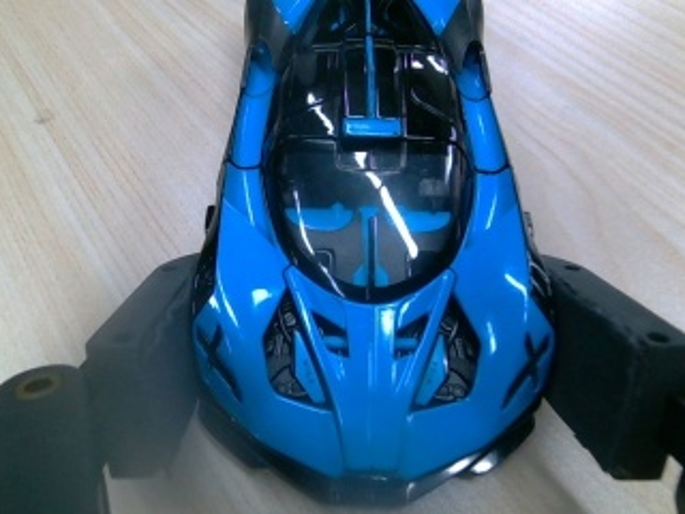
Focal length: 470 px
[INFO] viewer distance to the point at 679,397: 6 cm.
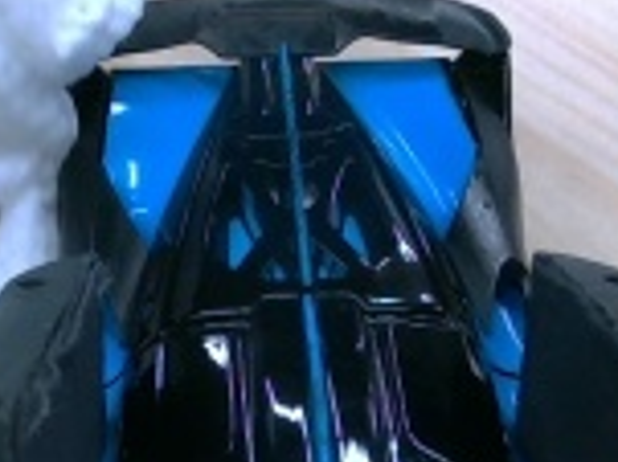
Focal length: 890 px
[INFO] viewer distance to the point at 55,267: 9 cm.
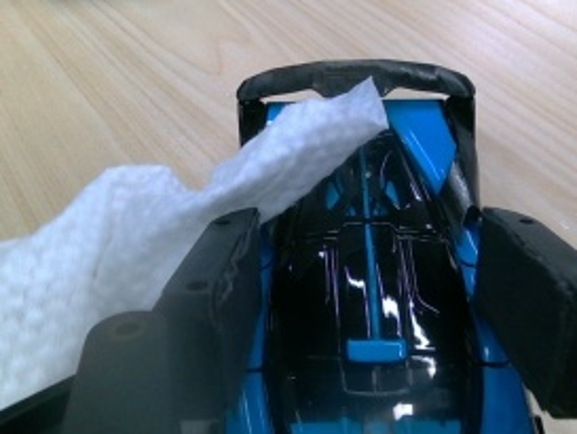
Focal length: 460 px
[INFO] viewer distance to the point at 381,392: 8 cm.
